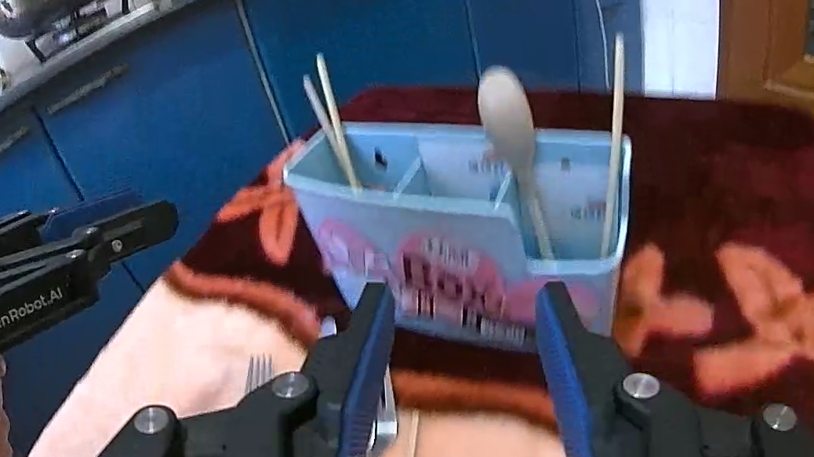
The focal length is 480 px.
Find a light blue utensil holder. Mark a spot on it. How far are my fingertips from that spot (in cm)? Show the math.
Where the fingertips would meet: pixel (465, 307), depth ≈ 12.9 cm
Light blue utensil holder: pixel (436, 226), depth ≈ 23.3 cm
Ahead = object depth - fingertip depth = 23.3 - 12.9 = 10.4 cm
Right of the fingertips ≈ -1.3 cm
Down from the fingertips ≈ -1.1 cm
Total distance = √(ahead² + right² + down²) = √(10.4² + (-1.3)² + (-1.1)²) = 10.5 cm
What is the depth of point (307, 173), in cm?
29.0
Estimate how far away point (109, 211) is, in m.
0.19
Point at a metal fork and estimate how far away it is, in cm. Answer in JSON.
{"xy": [262, 364], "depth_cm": 28.7}
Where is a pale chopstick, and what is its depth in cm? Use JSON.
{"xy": [615, 162], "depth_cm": 23.8}
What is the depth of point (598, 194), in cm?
26.2
